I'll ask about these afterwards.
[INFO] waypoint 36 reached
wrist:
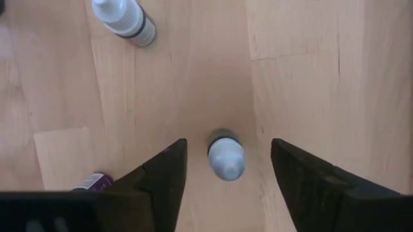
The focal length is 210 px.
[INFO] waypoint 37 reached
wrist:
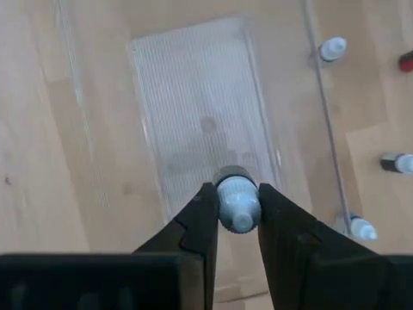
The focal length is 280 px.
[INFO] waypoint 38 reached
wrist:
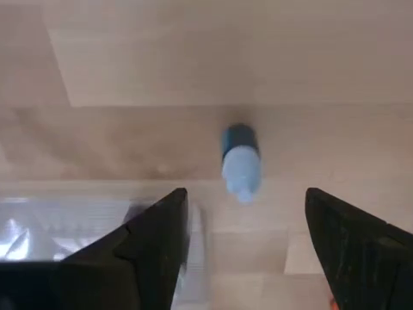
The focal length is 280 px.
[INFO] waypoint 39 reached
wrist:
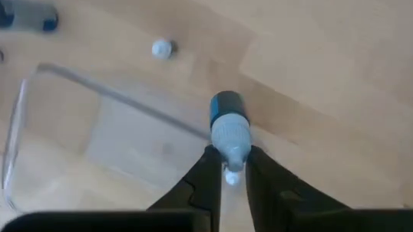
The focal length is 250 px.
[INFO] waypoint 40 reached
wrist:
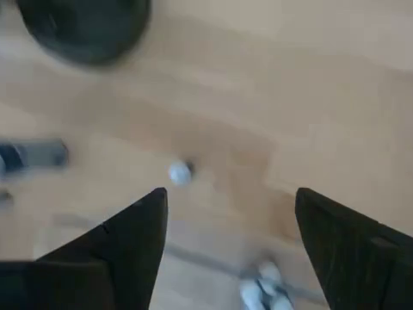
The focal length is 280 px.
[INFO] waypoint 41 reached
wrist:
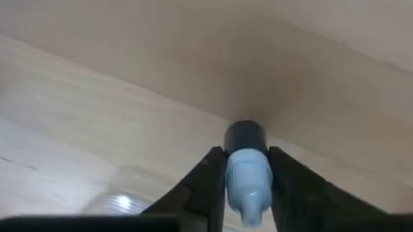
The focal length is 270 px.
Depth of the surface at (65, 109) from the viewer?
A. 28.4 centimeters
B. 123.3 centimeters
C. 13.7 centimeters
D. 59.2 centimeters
C.
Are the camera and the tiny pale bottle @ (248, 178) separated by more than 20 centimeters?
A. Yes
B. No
B.
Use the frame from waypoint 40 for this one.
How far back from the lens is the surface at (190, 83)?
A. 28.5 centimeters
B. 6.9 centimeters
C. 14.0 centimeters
A.
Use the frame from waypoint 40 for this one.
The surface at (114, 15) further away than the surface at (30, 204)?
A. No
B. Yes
A.
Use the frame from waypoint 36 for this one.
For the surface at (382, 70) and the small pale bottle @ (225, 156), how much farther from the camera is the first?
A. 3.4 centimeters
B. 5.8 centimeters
A.
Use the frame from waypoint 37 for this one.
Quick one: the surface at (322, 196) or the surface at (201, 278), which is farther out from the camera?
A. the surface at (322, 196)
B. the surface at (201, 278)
A.
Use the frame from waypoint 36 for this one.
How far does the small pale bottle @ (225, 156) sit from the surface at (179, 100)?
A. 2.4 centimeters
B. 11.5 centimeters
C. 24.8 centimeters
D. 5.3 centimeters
D.
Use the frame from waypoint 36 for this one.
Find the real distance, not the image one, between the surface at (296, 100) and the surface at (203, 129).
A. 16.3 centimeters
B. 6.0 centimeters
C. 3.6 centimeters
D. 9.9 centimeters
B.
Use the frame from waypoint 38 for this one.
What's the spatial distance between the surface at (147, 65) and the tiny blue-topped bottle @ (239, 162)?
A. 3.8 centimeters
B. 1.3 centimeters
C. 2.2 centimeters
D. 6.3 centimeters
D.
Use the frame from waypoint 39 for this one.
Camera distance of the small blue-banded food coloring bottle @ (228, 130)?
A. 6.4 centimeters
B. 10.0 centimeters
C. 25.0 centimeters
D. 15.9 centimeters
B.
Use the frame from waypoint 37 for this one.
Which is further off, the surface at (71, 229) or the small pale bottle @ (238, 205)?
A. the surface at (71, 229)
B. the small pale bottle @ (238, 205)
A.
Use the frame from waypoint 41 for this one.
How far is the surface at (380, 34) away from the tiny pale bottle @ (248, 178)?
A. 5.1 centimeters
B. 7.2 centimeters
B.
